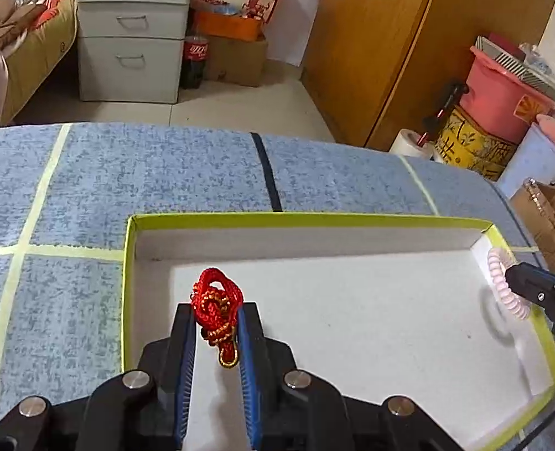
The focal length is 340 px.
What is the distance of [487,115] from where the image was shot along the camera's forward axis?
0.854 metres

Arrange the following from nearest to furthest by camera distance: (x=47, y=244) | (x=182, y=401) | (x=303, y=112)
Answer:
(x=182, y=401) → (x=47, y=244) → (x=303, y=112)

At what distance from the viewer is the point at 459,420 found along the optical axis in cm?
15.9

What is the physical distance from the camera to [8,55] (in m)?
0.528

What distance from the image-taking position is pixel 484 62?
0.783 m

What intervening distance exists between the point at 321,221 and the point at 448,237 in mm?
121

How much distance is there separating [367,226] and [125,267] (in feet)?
0.461

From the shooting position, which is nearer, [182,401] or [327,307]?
[182,401]

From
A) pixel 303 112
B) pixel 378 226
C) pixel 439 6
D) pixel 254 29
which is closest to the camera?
pixel 378 226

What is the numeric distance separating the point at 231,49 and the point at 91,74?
595mm

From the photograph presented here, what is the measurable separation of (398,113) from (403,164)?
79.5cm

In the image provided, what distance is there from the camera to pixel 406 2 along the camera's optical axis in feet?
2.621

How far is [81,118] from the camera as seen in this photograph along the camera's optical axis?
40.30 inches

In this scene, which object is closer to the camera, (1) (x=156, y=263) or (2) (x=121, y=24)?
(1) (x=156, y=263)

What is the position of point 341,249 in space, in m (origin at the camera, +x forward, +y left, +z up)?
(0.209, -0.040, -0.015)

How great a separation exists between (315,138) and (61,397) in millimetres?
1314

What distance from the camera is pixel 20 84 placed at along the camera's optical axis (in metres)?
0.604

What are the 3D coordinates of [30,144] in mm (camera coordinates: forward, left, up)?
(200, 181, 63)

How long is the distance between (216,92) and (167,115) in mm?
300

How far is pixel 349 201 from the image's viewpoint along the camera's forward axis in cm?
25.3

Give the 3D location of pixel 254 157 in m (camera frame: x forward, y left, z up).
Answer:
(0.256, 0.017, 0.051)

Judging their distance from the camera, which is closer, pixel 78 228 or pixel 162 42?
pixel 78 228

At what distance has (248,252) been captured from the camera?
0.187m
